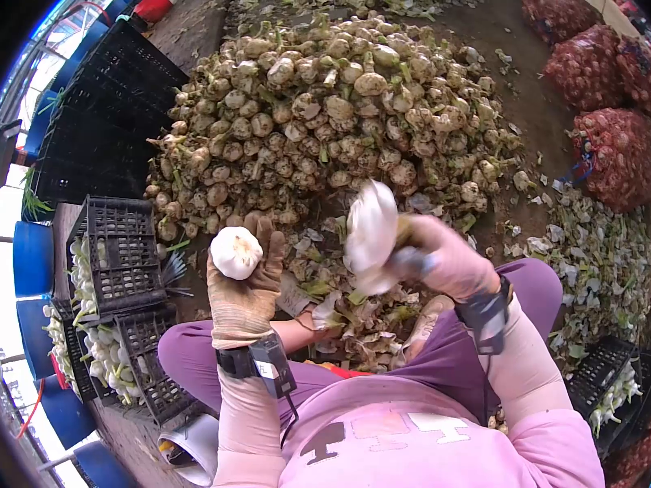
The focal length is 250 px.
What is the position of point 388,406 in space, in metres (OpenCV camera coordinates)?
(0.074, 0.200, 0.253)

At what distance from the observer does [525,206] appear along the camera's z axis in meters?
0.545

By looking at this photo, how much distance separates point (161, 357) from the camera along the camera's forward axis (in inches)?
13.09

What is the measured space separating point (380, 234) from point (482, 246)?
1.745ft

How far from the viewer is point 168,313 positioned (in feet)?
1.855

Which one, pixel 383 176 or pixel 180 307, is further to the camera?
pixel 180 307

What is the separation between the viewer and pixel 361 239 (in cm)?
19.2

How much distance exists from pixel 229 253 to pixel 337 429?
0.228m

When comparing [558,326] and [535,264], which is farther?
[558,326]

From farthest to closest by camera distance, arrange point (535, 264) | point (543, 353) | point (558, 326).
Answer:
point (558, 326) → point (535, 264) → point (543, 353)

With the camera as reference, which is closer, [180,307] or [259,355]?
[259,355]

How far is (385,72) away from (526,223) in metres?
0.561

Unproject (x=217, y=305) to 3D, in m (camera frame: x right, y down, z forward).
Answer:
(-0.121, 0.066, 0.252)

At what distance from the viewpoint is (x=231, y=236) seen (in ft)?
0.856

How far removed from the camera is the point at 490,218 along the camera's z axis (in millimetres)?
558

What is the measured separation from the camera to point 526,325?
0.656ft

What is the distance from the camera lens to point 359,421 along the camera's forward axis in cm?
23.2

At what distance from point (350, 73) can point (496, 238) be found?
542mm

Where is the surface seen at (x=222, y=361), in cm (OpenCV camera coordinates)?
(-11.7, 12.9, 24.0)

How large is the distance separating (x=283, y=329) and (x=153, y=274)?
389 millimetres

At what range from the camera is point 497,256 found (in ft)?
1.818

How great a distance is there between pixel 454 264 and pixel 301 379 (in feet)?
1.104

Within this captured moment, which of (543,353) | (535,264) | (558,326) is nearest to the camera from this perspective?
(543,353)
